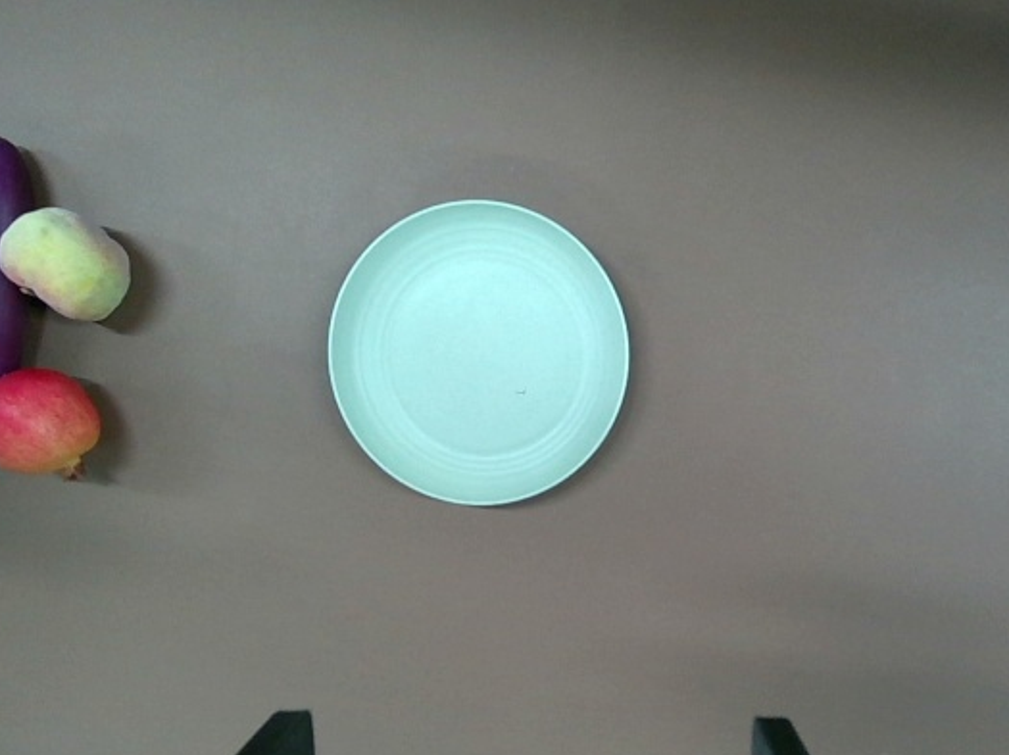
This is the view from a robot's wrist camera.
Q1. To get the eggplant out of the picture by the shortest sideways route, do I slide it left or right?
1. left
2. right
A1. 1

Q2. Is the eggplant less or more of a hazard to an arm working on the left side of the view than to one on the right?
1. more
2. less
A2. 1

